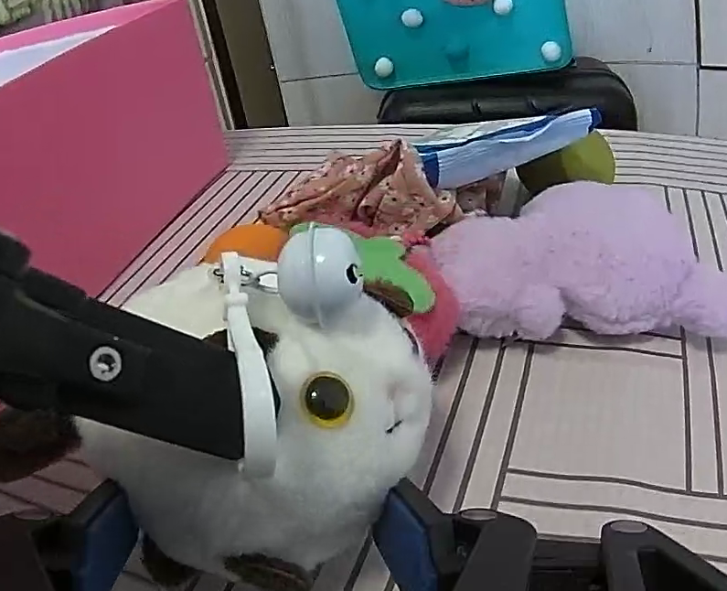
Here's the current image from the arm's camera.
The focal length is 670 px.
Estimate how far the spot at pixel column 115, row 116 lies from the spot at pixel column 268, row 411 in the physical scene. 23.8 centimeters
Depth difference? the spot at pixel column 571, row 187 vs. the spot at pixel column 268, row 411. 13.4 centimeters
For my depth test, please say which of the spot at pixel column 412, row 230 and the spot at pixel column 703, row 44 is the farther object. The spot at pixel column 703, row 44
